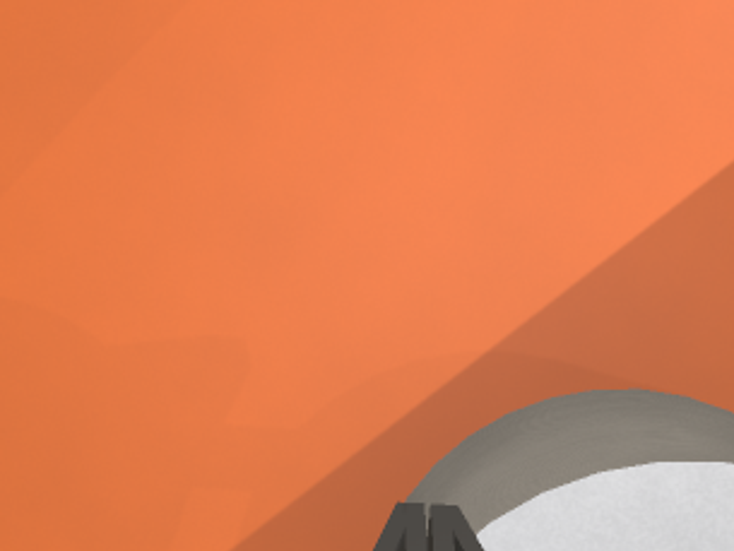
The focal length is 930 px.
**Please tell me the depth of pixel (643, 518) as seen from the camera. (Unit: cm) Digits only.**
15.3

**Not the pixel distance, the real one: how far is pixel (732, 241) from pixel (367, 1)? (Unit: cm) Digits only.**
9.1

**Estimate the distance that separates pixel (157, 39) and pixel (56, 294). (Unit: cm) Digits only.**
5.9

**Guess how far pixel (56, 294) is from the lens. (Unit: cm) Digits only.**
20.1

